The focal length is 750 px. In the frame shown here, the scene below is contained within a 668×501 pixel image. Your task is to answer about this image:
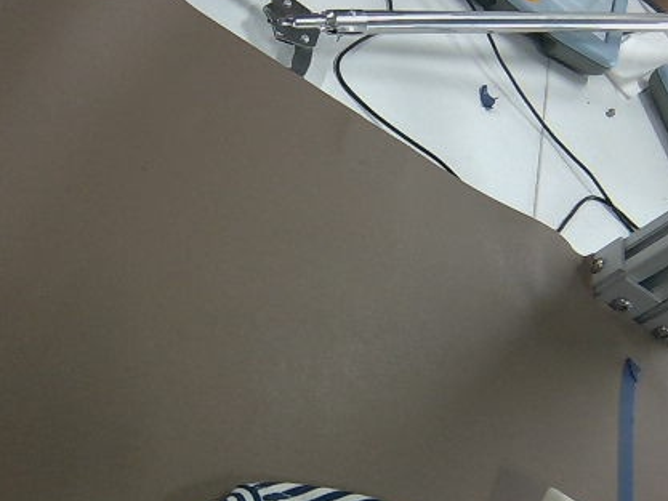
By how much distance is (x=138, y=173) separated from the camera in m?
0.316

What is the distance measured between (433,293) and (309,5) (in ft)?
1.185

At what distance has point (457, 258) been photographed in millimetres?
396

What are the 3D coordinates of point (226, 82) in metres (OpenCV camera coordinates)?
(-0.054, -0.084, 0.376)

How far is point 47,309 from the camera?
26.2 cm

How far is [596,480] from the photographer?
14.38 inches

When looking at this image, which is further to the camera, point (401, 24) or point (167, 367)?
point (401, 24)

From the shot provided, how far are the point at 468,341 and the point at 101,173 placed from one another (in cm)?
19.0

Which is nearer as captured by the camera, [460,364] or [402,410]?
[402,410]

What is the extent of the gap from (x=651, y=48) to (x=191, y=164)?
2.647 feet

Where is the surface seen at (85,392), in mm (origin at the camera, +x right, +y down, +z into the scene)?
(-87, 50, 253)

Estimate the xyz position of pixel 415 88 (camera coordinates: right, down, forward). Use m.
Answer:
(0.070, -0.139, 0.660)

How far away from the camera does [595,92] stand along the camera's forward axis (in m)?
0.832

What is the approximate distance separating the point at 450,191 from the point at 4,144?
0.780 ft

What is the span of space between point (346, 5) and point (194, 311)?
0.452 metres

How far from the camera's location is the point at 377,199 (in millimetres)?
388

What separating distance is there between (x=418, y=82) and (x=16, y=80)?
1.381ft

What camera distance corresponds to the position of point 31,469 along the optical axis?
0.755 feet

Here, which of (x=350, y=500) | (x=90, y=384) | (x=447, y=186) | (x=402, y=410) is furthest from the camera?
(x=447, y=186)

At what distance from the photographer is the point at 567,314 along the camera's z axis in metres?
0.418

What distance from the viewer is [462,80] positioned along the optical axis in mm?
705

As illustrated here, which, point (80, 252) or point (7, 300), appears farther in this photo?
point (80, 252)

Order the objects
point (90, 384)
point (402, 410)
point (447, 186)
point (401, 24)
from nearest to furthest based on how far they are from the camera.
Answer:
1. point (90, 384)
2. point (402, 410)
3. point (447, 186)
4. point (401, 24)
